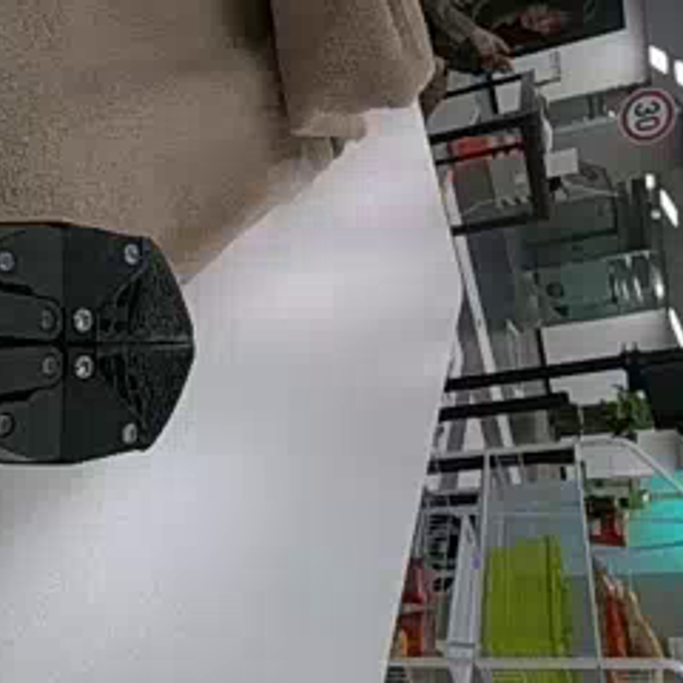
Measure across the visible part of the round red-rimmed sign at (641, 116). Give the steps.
Physical size ≈ 45.4 cm
Edges: (621, 116), (675, 116)
Size in pixels = 675 - 621 = 54 px
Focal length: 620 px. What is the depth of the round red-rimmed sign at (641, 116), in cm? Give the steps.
Depth = focal length × physical size / size in pixels = 620 × 45.4 / 54 = 521.3 cm
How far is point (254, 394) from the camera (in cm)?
35.0
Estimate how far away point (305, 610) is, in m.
0.369
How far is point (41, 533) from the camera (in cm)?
20.5
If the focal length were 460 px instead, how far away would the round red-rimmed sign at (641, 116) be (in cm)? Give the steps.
Depth = focal length × physical size / size in pixels = 460 × 45.4 / 54 = 386.7 cm
